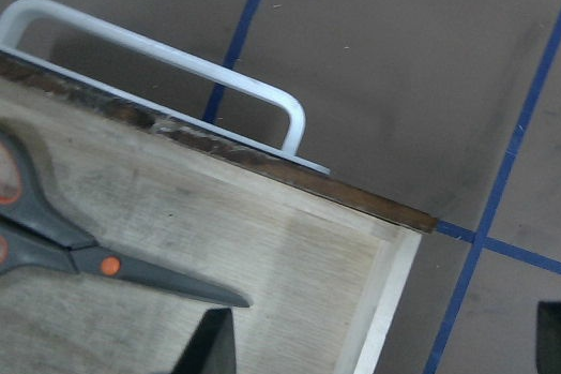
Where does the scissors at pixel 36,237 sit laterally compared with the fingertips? For the scissors at pixel 36,237: 18.3 centimeters left.
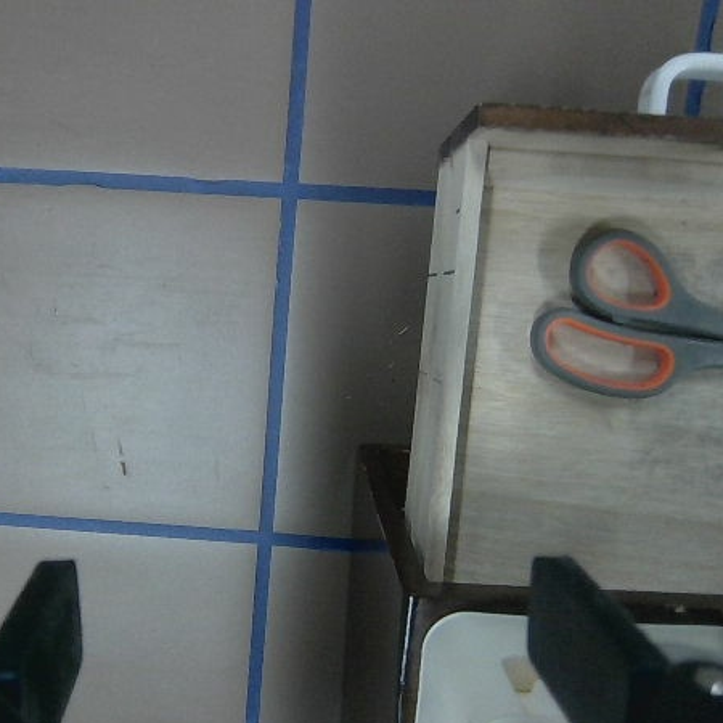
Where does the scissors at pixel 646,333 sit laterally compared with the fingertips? For the scissors at pixel 646,333: 17.4 centimeters right.
